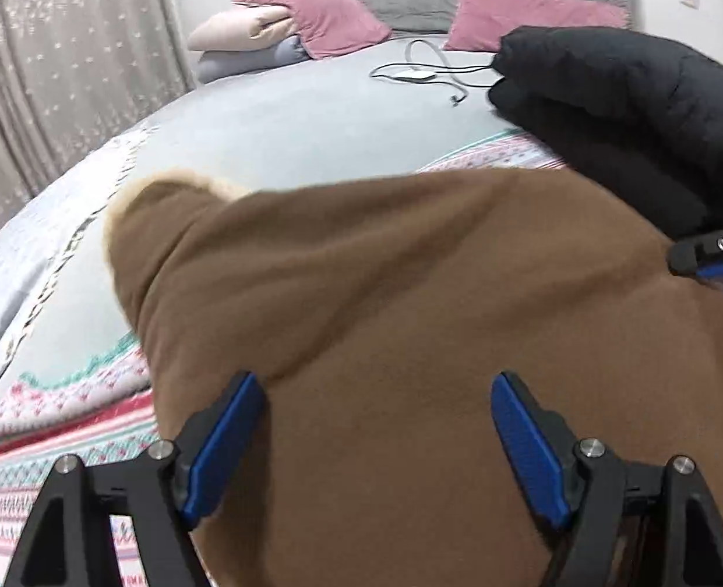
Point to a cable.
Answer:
(423, 72)

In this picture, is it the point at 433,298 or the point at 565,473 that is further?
the point at 433,298

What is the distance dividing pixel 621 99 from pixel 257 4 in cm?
142.2

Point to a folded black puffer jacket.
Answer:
[621,110]

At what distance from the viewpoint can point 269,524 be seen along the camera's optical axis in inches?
3.65

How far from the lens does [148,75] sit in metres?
1.615

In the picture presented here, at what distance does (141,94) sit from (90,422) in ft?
7.387

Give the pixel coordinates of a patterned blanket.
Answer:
(10, 470)

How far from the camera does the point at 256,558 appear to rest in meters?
0.085

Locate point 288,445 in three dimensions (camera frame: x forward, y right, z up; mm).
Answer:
(111, -25, -51)

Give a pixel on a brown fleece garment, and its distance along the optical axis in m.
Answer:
(447, 325), 0.134 m

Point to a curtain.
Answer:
[39, 63]

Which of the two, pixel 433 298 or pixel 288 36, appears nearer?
pixel 433 298

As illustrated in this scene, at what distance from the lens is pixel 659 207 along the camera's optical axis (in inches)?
8.25

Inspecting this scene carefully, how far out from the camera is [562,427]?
0.079 meters

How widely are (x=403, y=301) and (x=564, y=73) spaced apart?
1.061ft

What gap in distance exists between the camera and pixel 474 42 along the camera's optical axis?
930mm

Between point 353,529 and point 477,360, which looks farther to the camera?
point 477,360

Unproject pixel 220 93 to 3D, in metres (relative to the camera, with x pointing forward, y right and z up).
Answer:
(0.992, -0.474, 0.657)

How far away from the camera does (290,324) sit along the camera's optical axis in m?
0.133

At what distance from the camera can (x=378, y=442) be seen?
0.359 feet

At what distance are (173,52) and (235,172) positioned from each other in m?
2.062
